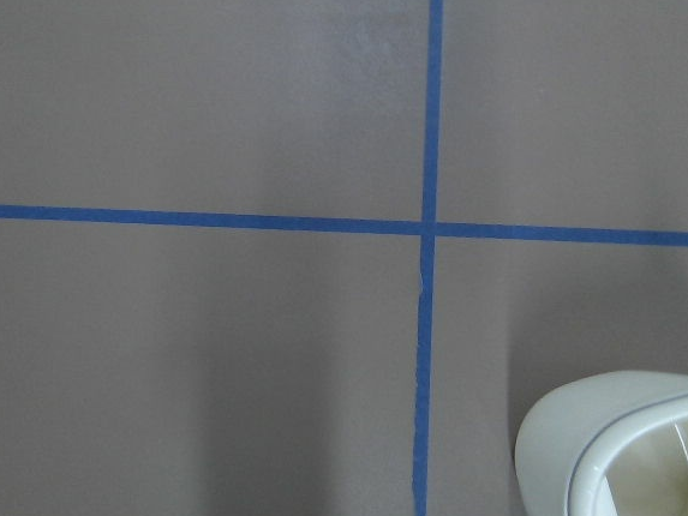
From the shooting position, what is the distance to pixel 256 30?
41.8 centimetres

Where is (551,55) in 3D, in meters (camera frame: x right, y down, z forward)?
(0.151, -0.147, 0.405)

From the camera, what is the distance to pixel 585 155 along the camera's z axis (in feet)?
1.305

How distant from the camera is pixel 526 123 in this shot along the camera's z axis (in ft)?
1.318

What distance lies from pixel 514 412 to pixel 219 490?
0.211 metres

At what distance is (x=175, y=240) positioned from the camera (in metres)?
0.406

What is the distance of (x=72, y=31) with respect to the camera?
16.73 inches

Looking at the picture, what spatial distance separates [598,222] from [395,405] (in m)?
0.191

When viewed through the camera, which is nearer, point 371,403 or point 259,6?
point 371,403

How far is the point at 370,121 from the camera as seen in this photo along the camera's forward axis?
16.02 inches

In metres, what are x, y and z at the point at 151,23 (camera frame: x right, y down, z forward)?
(-0.148, -0.181, 0.422)

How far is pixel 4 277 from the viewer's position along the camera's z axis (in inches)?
16.11

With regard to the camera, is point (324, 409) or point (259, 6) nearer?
point (324, 409)

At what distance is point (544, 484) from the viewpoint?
294 mm

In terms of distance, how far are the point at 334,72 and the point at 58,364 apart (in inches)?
11.61

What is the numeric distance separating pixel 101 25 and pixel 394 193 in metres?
0.262

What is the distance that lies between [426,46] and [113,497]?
0.396m

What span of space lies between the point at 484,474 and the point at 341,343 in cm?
13.1

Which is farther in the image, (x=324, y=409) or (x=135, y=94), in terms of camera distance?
(x=135, y=94)

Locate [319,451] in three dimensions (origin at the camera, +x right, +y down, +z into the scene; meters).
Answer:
(-0.017, 0.135, 0.387)

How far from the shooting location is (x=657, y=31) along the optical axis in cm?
40.4
